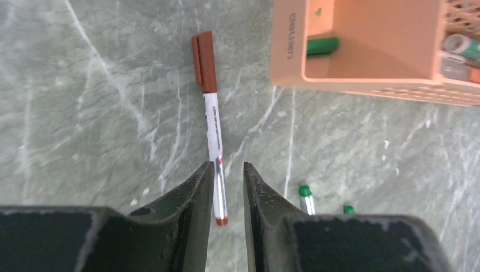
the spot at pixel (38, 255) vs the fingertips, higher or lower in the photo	Lower.
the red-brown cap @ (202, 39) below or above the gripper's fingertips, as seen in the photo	Above.
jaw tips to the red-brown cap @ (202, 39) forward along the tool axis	73 mm.
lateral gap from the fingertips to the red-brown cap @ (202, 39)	Left by 19 mm.
